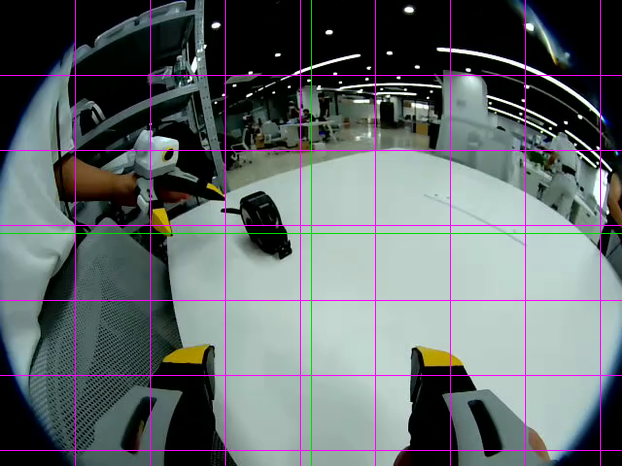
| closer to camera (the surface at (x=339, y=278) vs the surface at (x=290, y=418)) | surface at (x=290, y=418) |
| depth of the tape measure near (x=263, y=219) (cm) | 31 |
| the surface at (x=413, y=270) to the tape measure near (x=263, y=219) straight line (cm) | 23 |
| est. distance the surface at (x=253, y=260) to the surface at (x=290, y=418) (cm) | 25 |
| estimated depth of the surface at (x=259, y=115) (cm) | 481 |
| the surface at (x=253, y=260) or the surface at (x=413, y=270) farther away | surface at (x=253, y=260) |
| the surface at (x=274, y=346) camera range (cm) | 20 |
